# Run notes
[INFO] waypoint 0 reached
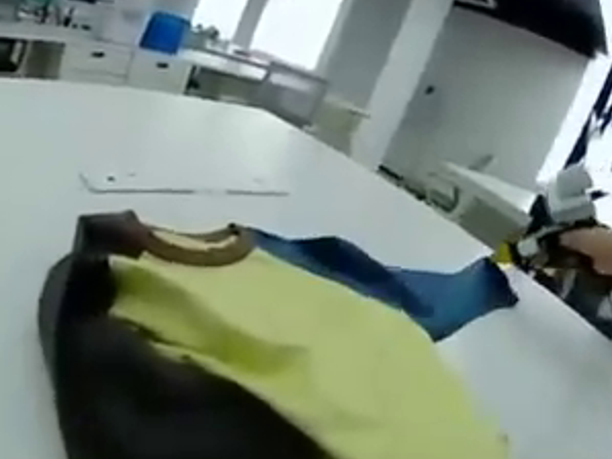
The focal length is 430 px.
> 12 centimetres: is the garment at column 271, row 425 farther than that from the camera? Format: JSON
{"answer": true}
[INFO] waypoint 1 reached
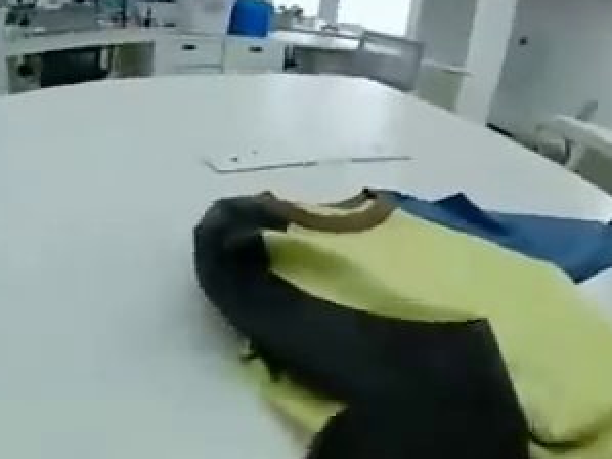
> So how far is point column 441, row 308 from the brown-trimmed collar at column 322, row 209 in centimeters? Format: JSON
{"answer_cm": 16.4}
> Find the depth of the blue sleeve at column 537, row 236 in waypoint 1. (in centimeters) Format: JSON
{"answer_cm": 43.9}
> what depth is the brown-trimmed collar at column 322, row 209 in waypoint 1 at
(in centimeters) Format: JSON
{"answer_cm": 38.2}
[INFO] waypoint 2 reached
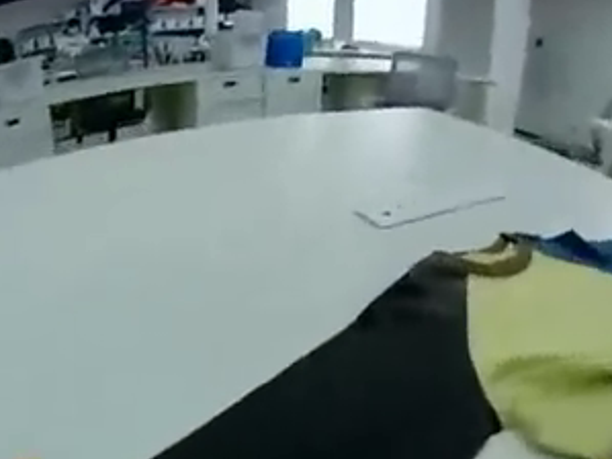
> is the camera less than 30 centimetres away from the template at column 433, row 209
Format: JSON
{"answer": false}
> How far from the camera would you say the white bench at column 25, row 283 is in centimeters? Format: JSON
{"answer_cm": 37.2}
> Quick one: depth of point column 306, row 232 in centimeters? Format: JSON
{"answer_cm": 48.3}
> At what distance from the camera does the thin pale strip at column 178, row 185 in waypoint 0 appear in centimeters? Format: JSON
{"answer_cm": 50.8}
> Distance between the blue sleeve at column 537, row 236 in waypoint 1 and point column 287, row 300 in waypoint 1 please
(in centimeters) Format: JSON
{"answer_cm": 33.5}
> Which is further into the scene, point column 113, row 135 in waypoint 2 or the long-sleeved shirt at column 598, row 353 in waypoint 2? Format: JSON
{"answer": "point column 113, row 135 in waypoint 2"}
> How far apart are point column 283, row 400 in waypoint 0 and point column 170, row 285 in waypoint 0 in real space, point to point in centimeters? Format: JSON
{"answer_cm": 10.7}
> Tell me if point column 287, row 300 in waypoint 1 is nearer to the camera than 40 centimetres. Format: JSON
{"answer": true}
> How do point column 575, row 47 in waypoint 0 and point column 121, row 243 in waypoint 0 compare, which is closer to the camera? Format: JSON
{"answer": "point column 121, row 243 in waypoint 0"}
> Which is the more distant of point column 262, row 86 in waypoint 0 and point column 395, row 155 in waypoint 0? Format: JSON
{"answer": "point column 395, row 155 in waypoint 0"}
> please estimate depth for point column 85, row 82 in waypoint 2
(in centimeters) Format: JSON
{"answer_cm": 231.6}
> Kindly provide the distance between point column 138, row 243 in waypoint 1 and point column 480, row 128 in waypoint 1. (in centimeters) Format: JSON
{"answer_cm": 85.9}
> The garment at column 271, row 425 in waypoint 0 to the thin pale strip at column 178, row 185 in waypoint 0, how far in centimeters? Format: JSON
{"answer_cm": 37.2}
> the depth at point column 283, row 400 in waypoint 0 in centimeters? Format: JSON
{"answer_cm": 21.0}
